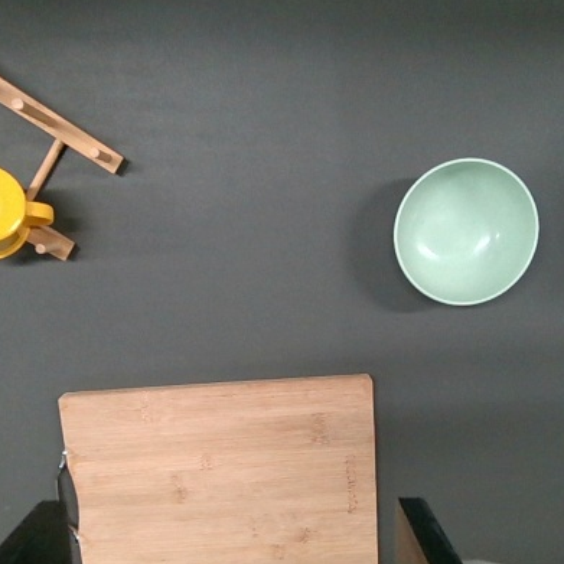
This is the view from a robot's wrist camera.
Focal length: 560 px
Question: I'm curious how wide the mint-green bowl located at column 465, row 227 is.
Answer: About 133mm

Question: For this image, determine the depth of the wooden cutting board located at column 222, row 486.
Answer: About 605mm

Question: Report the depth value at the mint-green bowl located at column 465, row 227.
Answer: About 557mm

